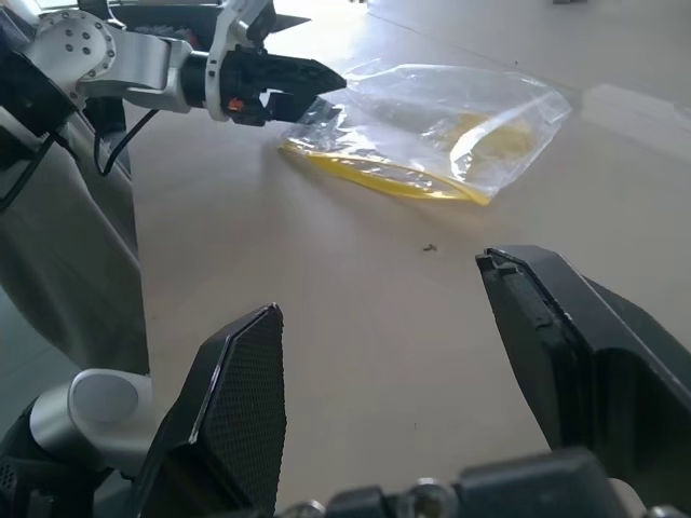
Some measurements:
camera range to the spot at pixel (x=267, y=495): 7.3 centimeters.
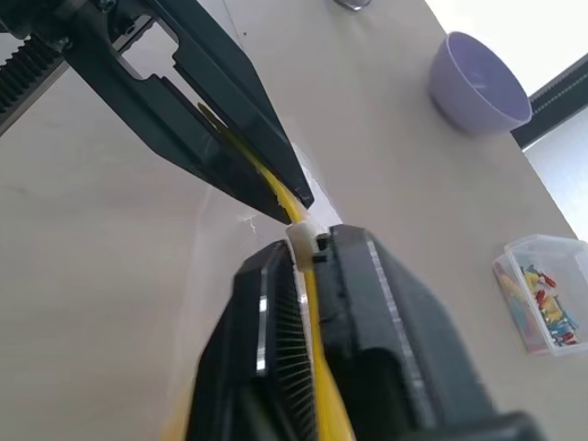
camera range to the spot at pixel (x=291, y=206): 11.8 centimeters.
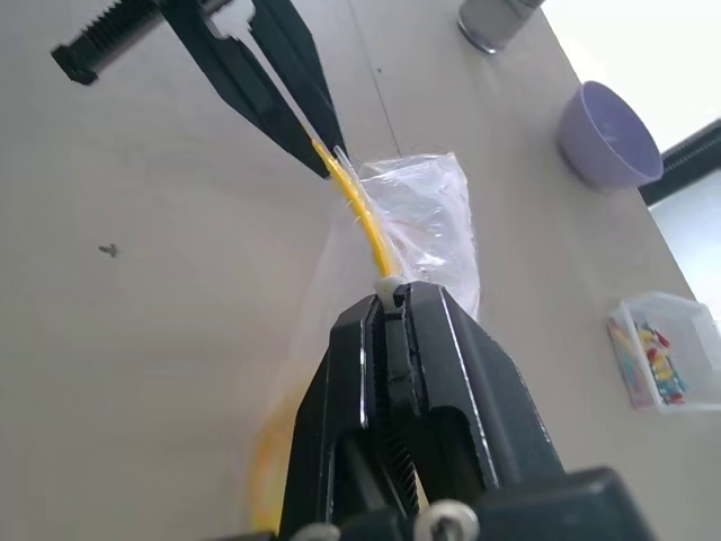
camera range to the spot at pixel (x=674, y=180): 75.0 centimeters.
